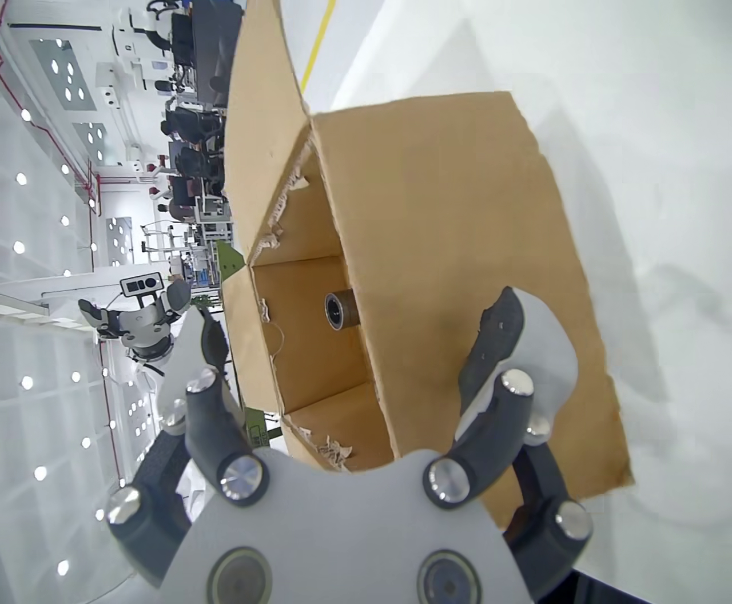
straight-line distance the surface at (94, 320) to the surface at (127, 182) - 753.7 centimetres
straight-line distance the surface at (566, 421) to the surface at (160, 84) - 573.7 centimetres
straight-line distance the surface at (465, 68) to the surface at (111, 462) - 806.7 centimetres
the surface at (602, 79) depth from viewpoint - 14.5 centimetres
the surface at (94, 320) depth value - 37.9 centimetres
